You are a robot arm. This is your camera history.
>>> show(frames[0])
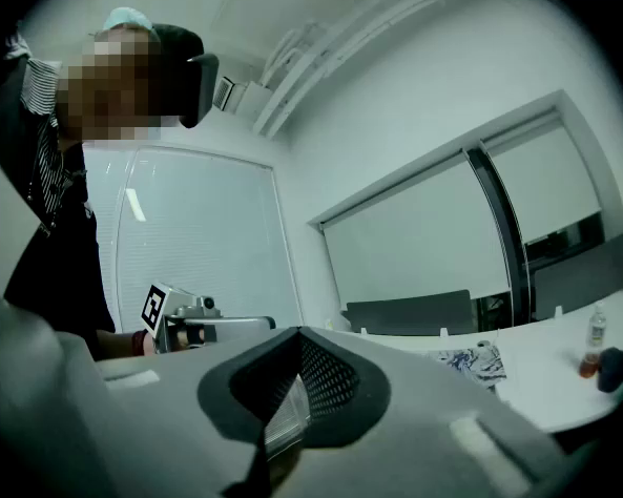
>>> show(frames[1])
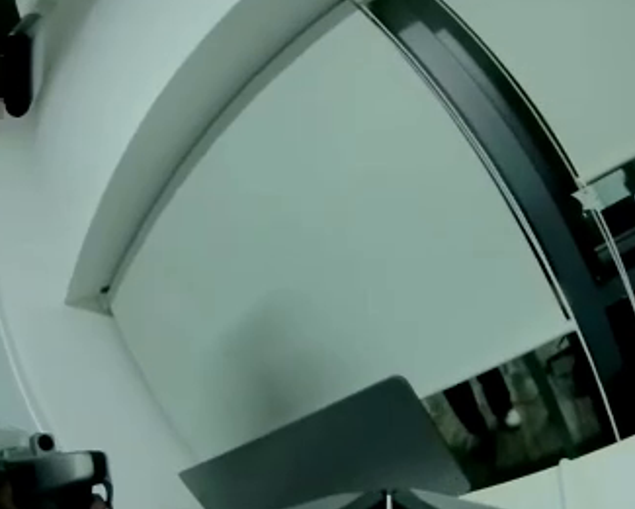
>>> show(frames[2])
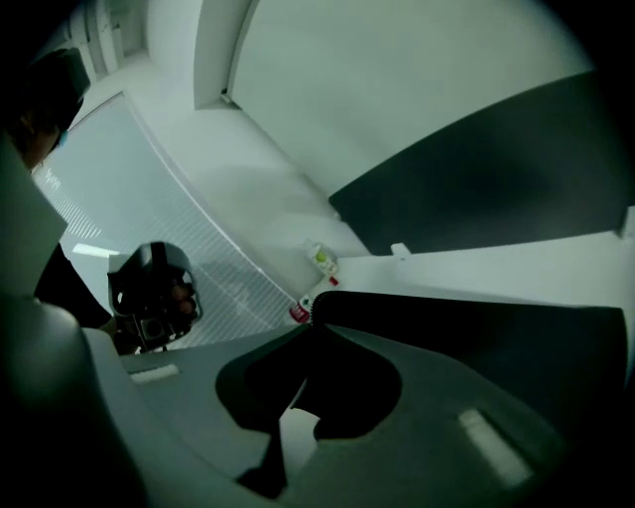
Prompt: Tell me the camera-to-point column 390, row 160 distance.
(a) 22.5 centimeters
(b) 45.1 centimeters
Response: a

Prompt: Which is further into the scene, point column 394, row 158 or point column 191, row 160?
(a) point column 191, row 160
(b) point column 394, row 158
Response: a

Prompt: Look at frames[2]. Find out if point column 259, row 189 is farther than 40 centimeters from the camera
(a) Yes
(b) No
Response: a

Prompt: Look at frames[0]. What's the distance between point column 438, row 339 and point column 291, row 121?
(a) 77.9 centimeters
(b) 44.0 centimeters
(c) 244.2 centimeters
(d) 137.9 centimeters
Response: c

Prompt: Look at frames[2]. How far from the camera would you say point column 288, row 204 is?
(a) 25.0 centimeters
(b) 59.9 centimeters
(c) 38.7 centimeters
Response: b

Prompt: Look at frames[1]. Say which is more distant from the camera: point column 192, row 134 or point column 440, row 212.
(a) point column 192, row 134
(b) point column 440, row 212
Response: a

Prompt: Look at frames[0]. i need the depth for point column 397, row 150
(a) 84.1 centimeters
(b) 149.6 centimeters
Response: a

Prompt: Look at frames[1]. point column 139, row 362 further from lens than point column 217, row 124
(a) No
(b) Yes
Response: b

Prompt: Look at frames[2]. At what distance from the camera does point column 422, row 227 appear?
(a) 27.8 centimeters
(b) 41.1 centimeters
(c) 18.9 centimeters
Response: a

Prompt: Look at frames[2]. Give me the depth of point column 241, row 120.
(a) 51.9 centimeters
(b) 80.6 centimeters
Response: a

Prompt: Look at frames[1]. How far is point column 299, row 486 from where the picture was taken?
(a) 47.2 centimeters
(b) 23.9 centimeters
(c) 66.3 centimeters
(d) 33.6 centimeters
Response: a

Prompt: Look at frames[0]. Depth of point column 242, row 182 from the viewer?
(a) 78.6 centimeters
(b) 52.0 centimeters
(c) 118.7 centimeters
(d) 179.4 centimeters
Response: c

